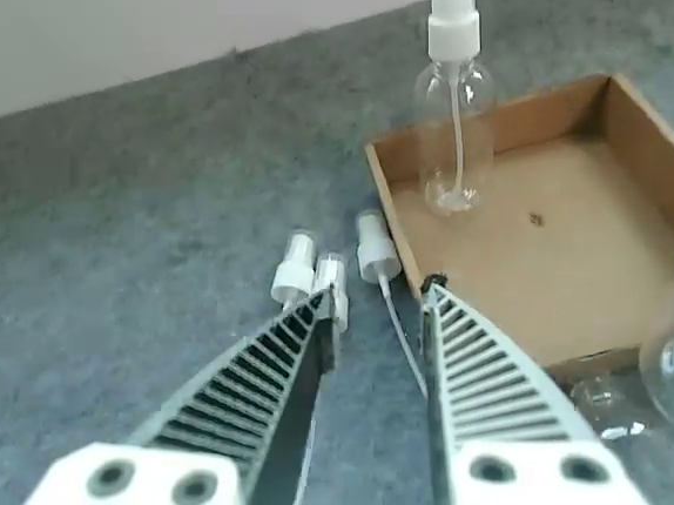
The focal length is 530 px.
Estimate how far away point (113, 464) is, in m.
0.076
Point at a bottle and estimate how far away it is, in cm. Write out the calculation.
Position in the image: (455, 93)
Endpoints: (416, 85), (493, 85)
Span in the image = 493 − 416 = 77 px
Physical span ≈ 3.8 cm
Distance from the camera = focal length × physical span ÷ span in the image = 530 × 3.8 ÷ 77 = 26.2 cm
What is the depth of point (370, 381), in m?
0.268
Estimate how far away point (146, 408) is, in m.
0.281
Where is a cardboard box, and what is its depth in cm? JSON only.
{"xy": [600, 200], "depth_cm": 30.6}
